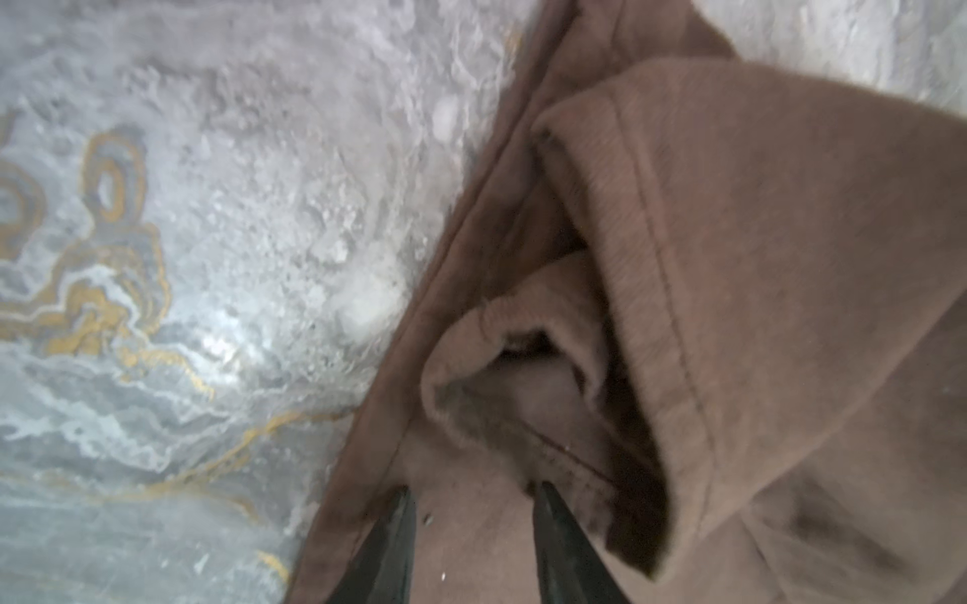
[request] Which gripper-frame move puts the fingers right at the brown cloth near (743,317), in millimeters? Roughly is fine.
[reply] Right by 63 millimetres, up by 51 millimetres and forward by 7 millimetres
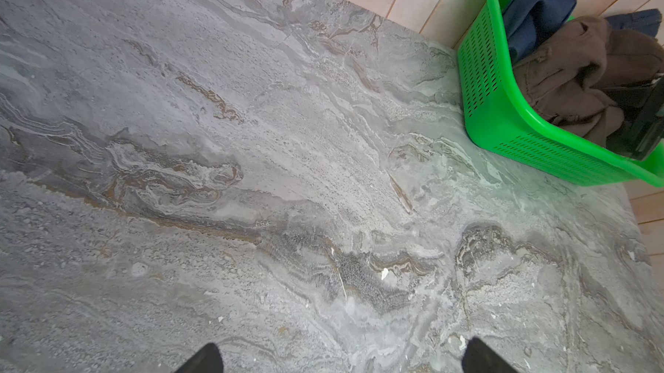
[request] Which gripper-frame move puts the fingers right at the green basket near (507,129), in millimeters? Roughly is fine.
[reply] Right by 220 millimetres, up by 34 millimetres and forward by 268 millimetres
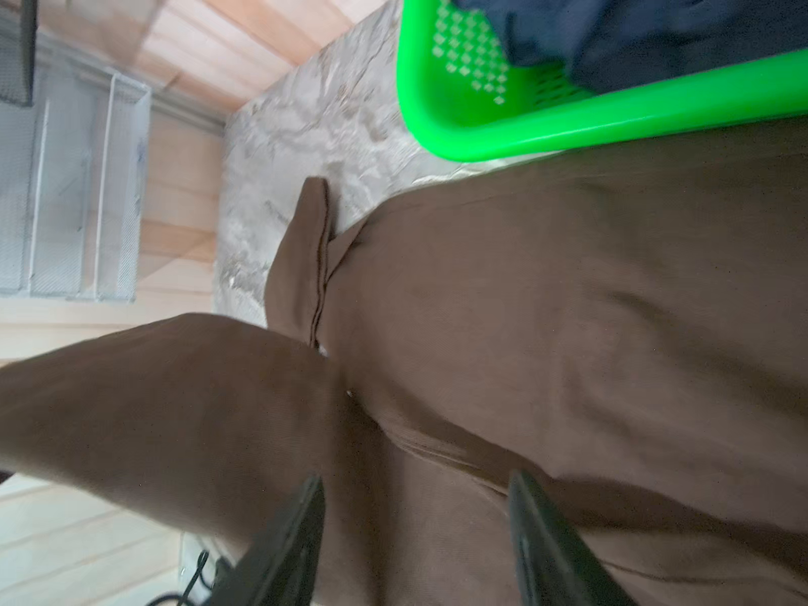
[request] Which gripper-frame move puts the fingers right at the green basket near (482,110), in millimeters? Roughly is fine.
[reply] Right by 48 millimetres, up by 90 millimetres and forward by 189 millimetres
